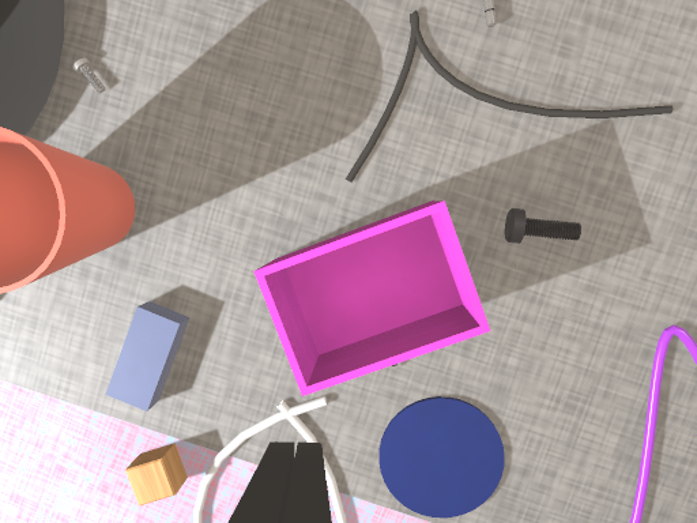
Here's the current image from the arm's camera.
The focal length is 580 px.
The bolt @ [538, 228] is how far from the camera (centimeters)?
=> 37.8 centimeters.
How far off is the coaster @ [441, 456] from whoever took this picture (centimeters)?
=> 41.0 centimeters.
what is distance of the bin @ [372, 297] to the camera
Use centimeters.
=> 40.2 centimeters.
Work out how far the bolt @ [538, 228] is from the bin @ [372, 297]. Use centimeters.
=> 11.9 centimeters.
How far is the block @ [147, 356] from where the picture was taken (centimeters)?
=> 39.6 centimeters.
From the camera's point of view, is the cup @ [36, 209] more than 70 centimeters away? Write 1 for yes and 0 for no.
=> 0
